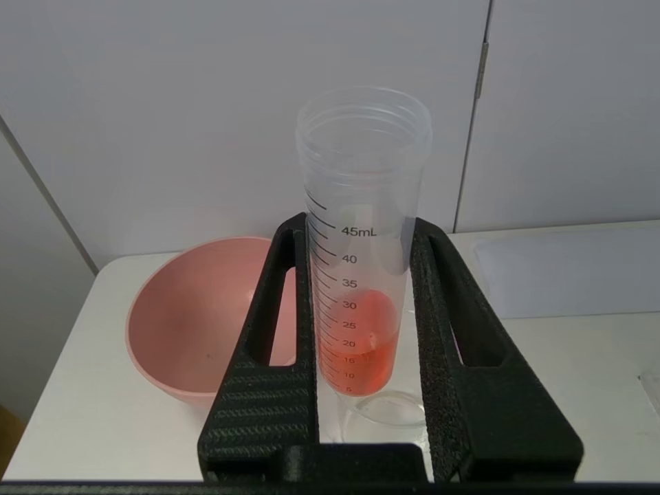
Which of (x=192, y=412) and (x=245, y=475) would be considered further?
(x=192, y=412)

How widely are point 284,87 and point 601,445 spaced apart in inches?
14.13

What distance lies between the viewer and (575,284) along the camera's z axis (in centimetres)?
41.5

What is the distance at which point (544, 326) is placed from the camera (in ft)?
1.275

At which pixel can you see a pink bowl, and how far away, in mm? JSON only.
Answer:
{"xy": [189, 324], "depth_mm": 387}

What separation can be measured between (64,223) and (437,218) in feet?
1.276

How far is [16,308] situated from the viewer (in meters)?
0.583

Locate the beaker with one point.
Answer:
(385, 416)

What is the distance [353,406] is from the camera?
0.352 meters

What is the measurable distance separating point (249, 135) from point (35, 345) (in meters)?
0.526

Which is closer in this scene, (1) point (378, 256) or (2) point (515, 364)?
(2) point (515, 364)

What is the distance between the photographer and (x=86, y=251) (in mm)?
481

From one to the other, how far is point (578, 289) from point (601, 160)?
0.126m

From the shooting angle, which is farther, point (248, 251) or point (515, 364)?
point (248, 251)

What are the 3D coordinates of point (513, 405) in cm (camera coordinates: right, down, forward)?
(2.9, 2.5, 7.0)

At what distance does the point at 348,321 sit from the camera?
0.129m

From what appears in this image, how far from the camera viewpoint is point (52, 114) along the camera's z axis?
0.362 m

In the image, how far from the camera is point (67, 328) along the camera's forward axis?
611 mm

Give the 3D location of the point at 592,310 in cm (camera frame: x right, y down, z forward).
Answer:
(23.2, 5.6, 39.5)
